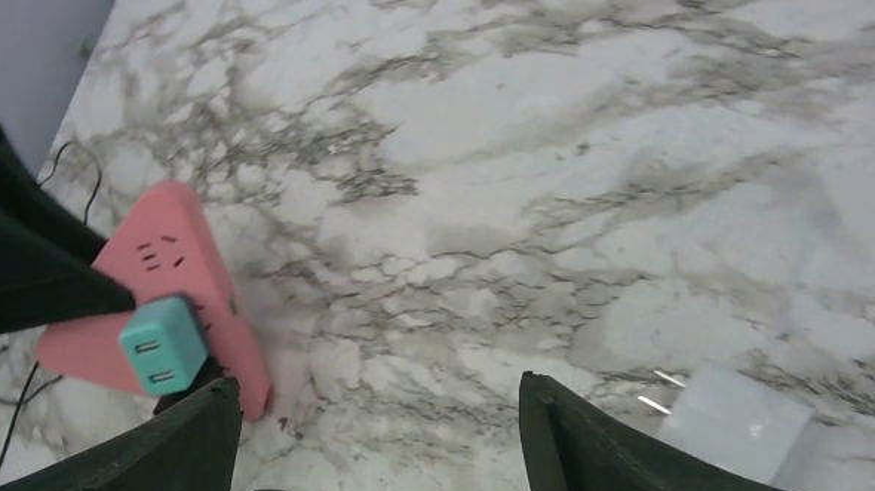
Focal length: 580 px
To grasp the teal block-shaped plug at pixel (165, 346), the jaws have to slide left.
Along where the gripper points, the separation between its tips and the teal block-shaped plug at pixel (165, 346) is 9.3 cm.
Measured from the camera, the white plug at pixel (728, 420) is 22.0 cm away.
